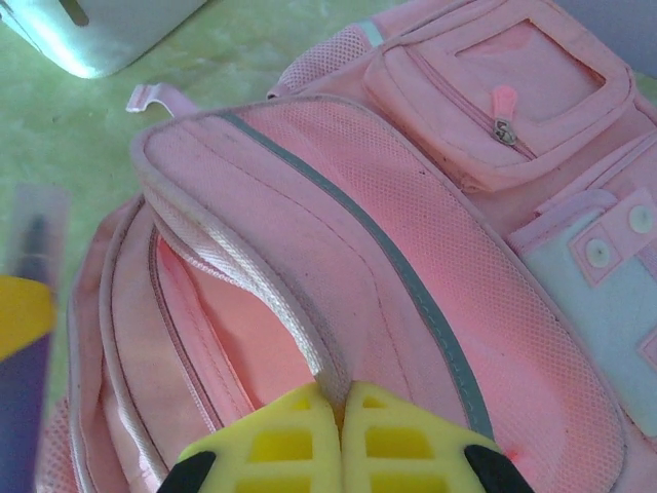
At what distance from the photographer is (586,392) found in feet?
0.538

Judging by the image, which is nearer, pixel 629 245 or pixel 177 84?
pixel 629 245

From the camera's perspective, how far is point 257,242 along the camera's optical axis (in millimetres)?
100

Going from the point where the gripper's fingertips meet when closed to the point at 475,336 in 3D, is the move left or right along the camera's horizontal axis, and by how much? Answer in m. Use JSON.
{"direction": "right", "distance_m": 0.063}

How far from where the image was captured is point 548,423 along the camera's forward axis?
165mm

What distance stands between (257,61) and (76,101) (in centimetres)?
15.3

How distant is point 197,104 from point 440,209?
0.238 meters

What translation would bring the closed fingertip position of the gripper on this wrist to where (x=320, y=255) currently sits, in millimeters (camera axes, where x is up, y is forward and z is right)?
(34, 15, -5)

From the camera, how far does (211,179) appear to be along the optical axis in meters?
0.119

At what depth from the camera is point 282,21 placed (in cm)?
35.8

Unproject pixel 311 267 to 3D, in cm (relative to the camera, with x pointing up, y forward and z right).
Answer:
(-0.5, 10.1, -0.5)

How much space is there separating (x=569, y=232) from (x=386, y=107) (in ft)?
0.384

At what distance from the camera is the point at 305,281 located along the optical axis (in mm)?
95

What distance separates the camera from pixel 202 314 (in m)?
0.185

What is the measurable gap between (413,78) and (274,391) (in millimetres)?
184

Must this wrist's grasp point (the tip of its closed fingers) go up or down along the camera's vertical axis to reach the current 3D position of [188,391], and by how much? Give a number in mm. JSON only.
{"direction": "down", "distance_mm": 27}

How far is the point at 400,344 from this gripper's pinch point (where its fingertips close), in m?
0.031

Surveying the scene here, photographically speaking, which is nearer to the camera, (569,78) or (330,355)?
(330,355)

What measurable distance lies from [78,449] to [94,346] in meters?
0.047

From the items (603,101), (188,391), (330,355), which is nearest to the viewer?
(330,355)

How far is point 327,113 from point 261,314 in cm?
10.6

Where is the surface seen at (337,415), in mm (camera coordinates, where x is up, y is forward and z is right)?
(-32, 75, 1)

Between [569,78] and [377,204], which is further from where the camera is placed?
[569,78]

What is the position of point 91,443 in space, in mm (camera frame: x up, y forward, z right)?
(-92, 186, -113)

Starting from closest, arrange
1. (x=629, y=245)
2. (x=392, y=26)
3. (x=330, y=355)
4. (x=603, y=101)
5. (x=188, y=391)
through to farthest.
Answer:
(x=330, y=355) < (x=188, y=391) < (x=629, y=245) < (x=603, y=101) < (x=392, y=26)

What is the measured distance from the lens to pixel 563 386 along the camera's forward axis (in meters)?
0.168

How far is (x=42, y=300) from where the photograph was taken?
0.122 metres
